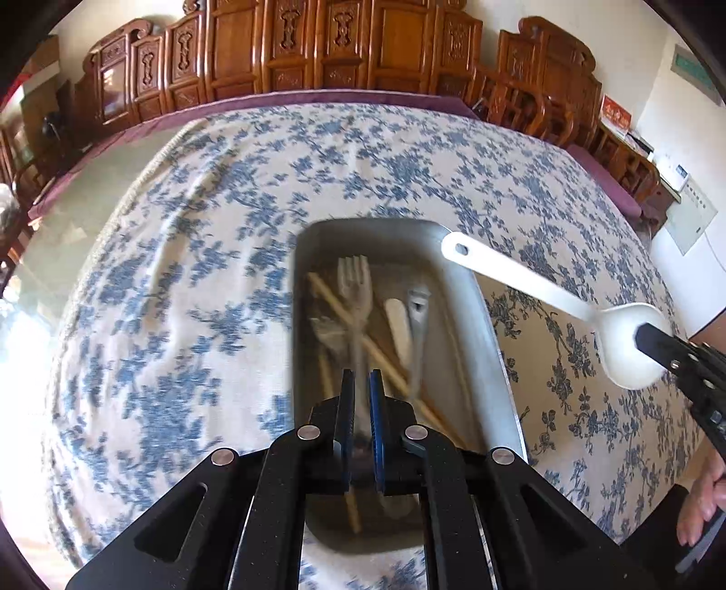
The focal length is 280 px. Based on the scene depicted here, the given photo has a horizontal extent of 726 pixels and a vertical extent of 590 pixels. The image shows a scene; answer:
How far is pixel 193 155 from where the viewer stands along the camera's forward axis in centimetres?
34.6

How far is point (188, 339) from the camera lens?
194 mm

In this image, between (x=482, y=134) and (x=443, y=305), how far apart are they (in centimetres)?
47.5

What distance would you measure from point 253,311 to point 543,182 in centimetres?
50.6

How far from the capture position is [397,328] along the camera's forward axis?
20.3 cm

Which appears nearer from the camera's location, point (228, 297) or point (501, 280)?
point (501, 280)

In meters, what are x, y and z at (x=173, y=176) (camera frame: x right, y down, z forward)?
(-0.287, -0.200, 0.316)

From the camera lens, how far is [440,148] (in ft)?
1.28

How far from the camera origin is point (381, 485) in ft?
0.22

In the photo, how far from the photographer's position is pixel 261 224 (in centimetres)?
26.5

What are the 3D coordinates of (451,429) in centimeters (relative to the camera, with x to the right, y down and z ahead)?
(6.2, 8.5, 17.6)

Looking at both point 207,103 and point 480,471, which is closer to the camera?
point 480,471

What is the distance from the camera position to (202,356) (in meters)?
0.19

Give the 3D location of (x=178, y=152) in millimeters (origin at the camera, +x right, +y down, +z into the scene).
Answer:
(-317, -268, 345)

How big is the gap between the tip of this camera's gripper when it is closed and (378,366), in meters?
0.06

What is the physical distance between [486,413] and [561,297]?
0.304 feet

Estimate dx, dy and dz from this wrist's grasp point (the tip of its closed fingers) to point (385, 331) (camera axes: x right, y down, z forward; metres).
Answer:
(0.017, -0.018, 0.077)

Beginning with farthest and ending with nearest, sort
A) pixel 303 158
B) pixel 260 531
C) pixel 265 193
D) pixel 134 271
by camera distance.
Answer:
1. pixel 303 158
2. pixel 265 193
3. pixel 134 271
4. pixel 260 531

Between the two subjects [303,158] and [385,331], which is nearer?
[385,331]

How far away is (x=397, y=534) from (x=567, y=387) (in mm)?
191

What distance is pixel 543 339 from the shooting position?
22.2 cm

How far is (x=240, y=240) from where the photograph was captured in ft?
0.83

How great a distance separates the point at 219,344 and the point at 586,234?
1.655 ft

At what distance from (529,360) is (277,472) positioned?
22.4 centimetres

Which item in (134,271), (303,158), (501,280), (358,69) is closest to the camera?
(501,280)

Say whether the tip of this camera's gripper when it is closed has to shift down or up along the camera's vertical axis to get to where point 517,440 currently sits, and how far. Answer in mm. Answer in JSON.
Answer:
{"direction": "down", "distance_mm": 39}

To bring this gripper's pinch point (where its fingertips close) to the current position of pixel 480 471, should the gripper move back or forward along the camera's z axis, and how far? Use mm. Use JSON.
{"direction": "back", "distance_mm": 63}
